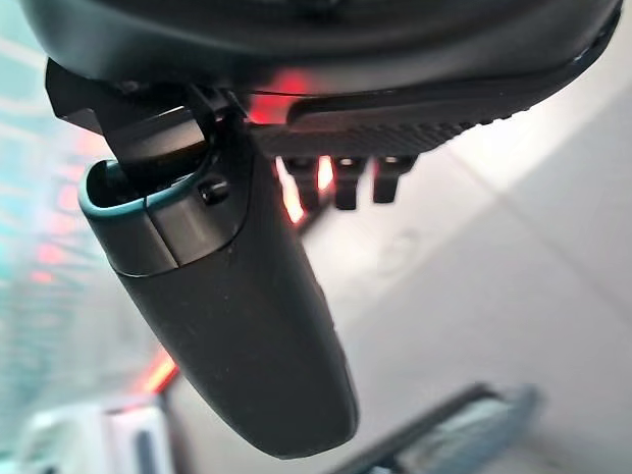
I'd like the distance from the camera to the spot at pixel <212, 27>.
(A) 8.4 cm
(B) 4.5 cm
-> B
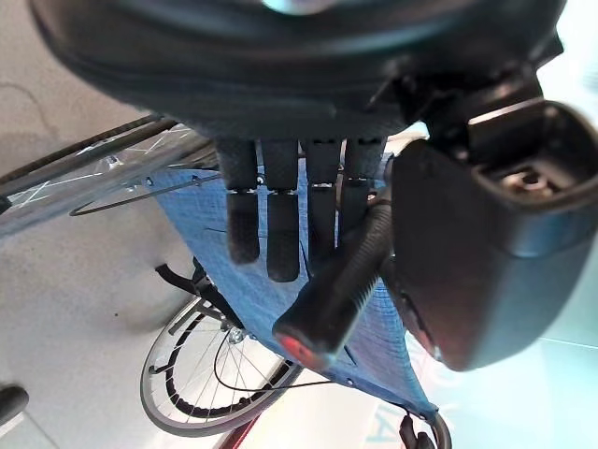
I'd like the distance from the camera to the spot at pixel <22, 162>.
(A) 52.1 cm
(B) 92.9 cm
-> A
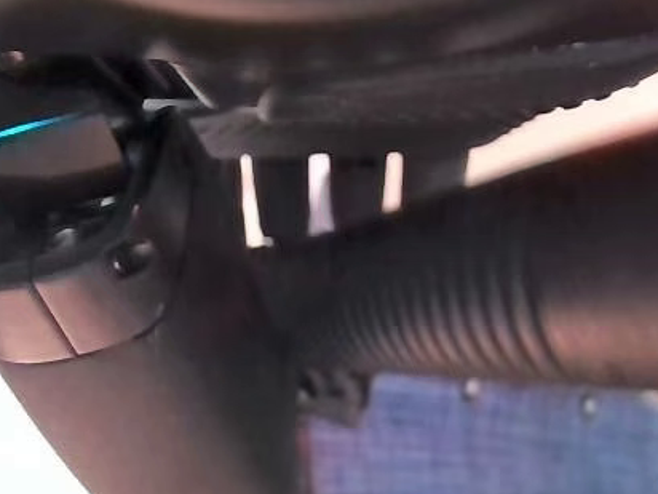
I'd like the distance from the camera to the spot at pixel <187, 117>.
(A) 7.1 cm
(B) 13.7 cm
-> A
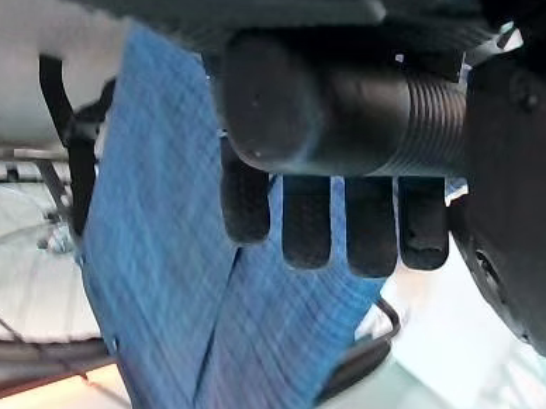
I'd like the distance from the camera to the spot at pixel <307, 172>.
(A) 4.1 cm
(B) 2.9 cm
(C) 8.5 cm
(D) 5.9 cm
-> C
